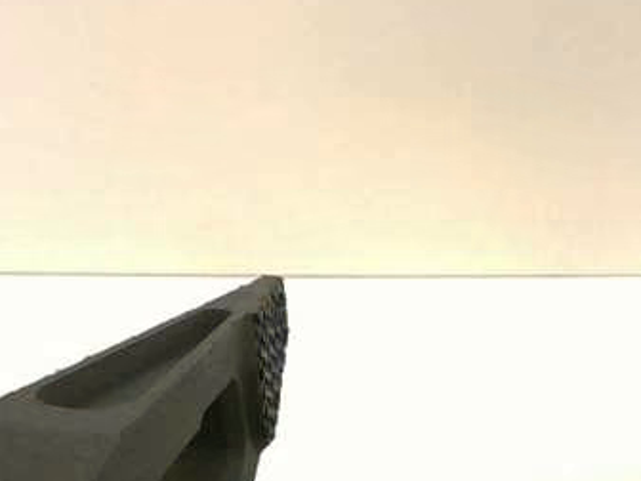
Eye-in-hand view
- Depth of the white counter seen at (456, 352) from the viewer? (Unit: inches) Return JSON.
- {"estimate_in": 27.2}
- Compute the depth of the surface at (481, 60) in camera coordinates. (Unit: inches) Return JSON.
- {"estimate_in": 26.1}
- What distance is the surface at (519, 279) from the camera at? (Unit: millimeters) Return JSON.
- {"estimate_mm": 780}
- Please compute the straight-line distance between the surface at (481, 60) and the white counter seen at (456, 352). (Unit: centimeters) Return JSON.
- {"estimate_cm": 24.4}
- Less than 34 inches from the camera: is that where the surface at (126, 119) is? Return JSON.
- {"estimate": true}
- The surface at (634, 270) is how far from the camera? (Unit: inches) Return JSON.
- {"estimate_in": 31.4}
